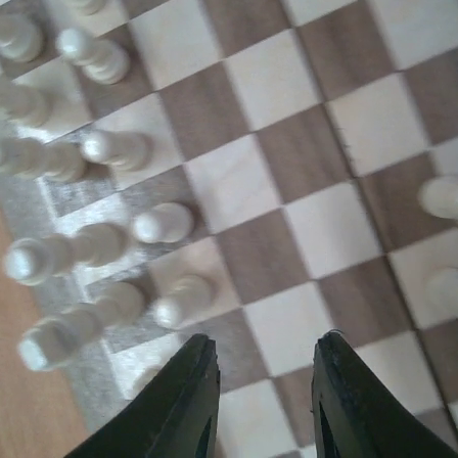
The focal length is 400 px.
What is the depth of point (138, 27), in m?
0.158
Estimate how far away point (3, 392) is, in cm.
20.2
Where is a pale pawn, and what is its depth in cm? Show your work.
Pixel: (103, 61)
Edge pixels: (57, 38), (127, 73)
Size in pixels = √((127 − 57)² + (73 − 38)²) = 78 px
Physical size ≈ 2.8 cm
Distance = focal length × physical size ÷ size in pixels = 400 × 2.8 ÷ 78 = 14.4 cm
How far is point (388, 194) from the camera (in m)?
0.148
